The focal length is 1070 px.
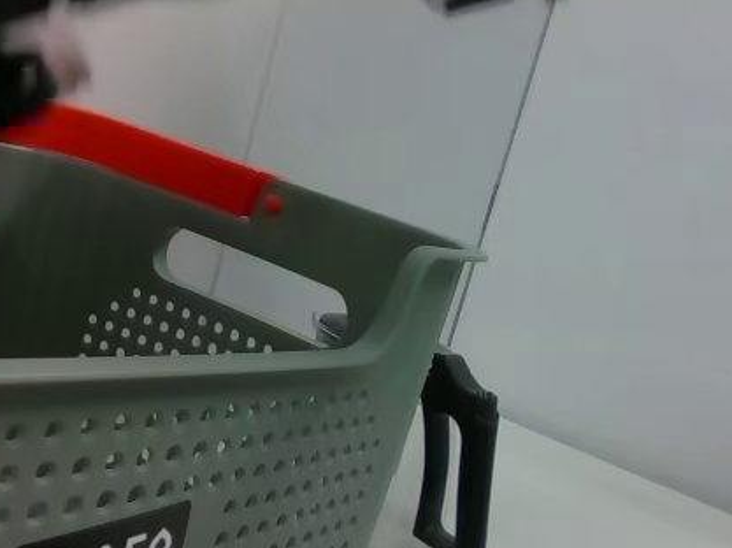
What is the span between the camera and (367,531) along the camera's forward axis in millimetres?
402

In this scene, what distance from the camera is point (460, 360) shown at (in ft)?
1.906

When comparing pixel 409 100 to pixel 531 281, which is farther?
pixel 531 281

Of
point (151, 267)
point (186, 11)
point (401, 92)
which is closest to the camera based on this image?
point (151, 267)

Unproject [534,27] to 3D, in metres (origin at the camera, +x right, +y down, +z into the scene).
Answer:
(0.146, -0.213, 0.938)

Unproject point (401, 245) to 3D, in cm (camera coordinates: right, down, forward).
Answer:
(1.4, -1.2, 43.6)

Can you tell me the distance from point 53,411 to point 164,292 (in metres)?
0.266

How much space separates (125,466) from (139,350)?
246mm

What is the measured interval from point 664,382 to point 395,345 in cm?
63.5

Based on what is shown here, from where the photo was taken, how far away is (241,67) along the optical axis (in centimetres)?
64.7

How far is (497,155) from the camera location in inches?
37.55

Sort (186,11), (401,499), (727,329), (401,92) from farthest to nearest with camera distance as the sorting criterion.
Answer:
(727,329)
(401,92)
(401,499)
(186,11)

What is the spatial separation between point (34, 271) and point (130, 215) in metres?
0.054

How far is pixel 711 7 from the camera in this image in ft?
2.960

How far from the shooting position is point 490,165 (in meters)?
0.950

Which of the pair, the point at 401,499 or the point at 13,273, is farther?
the point at 401,499

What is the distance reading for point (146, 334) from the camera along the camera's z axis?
510mm

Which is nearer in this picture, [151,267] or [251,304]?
[151,267]

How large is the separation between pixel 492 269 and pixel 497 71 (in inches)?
7.52

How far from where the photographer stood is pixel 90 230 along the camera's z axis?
0.521m

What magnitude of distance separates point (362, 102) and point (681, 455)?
1.408ft

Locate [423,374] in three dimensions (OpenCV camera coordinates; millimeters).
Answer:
(22, 38, 397)

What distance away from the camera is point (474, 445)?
1.825 ft
